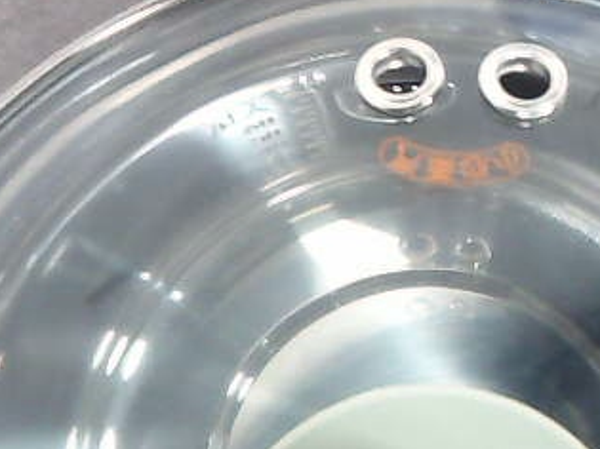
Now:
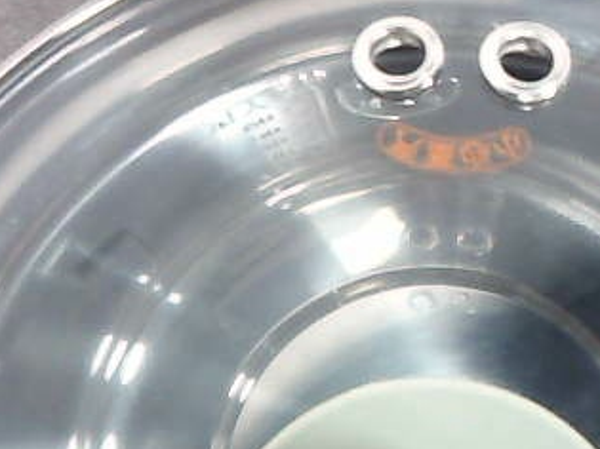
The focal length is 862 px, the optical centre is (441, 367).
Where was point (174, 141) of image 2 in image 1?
[175, 141]
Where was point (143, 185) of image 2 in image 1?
[147, 184]
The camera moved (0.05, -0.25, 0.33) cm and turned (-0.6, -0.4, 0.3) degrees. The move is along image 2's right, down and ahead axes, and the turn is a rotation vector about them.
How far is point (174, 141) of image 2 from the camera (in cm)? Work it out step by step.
Match in image 1: (175, 141)
Lens distortion: small
Without the rotation = (175, 141) rotated by (0.6, 0.4, -0.3) degrees = (180, 133)
Parallax in y = 133 - 141 = -8 px, too small to triangulate
Depth ≈ 17.5 cm
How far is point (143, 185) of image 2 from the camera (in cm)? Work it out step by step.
Match in image 1: (147, 184)
Lens distortion: small
Without the rotation = (147, 184) rotated by (0.6, 0.4, -0.3) degrees = (152, 177)
Parallax in x = 152 - 143 = 9 px, too small to triangulate
Depth ≈ 17.7 cm
